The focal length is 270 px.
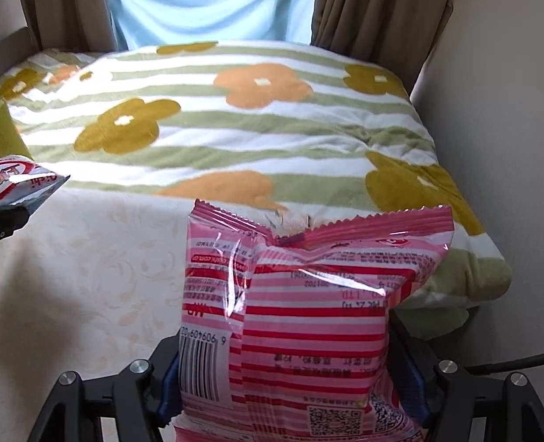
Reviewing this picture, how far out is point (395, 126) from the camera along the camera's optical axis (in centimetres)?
59.7

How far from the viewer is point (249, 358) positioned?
0.224 feet

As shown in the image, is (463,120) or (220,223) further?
(463,120)

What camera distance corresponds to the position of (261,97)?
0.658m

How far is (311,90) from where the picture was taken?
0.695 metres

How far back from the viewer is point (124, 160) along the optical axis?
512 millimetres

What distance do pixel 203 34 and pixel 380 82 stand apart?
89.3 cm

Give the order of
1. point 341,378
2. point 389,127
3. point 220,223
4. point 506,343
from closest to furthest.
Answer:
point 341,378, point 220,223, point 506,343, point 389,127

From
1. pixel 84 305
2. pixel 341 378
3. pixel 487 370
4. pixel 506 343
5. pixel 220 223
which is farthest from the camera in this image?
pixel 506 343

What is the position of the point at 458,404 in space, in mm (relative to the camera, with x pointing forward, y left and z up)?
(45, -49, -48)

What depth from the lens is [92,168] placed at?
49.2 cm

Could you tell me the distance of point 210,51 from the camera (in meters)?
0.812

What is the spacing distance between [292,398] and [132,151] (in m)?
0.600

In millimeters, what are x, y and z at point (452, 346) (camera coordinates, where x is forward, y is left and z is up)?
(520, -461, -318)

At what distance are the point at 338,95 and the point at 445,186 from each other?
39.8 centimetres

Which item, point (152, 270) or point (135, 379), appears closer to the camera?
point (135, 379)

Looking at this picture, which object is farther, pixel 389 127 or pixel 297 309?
pixel 389 127

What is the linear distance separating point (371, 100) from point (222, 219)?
744 mm

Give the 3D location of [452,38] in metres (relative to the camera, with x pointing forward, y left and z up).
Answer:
(0.659, -0.648, 0.707)

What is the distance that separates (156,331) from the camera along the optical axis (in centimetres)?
16.8

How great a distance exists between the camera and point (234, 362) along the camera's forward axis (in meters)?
0.069

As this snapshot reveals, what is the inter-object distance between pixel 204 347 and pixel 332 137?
1.882 feet

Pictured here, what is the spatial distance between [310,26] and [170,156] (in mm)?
915
